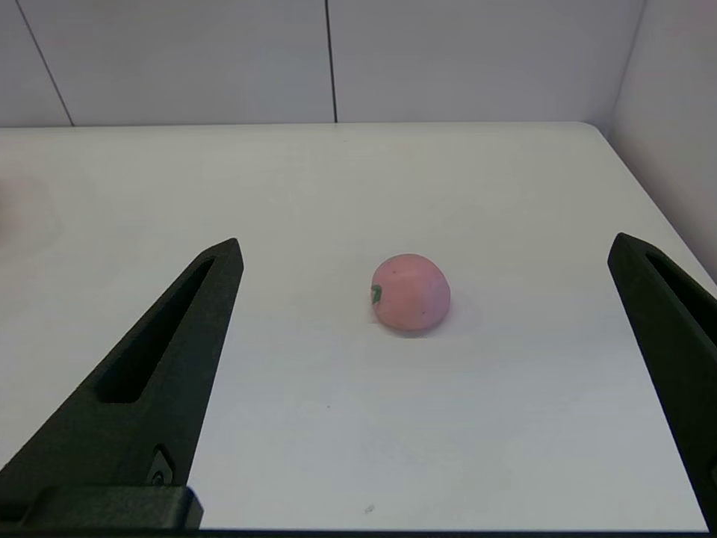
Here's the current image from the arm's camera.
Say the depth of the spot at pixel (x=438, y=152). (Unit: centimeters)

Approx. 62.5 centimeters.

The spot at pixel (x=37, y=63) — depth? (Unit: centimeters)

Approx. 68.6 centimeters.

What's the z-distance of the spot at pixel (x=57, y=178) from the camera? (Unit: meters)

Approx. 0.622 meters.

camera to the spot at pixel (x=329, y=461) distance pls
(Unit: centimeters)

Approx. 29.4 centimeters.

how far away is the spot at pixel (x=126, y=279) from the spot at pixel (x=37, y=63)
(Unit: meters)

Approx. 0.445 meters.

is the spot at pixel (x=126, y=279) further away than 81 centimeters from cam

No.

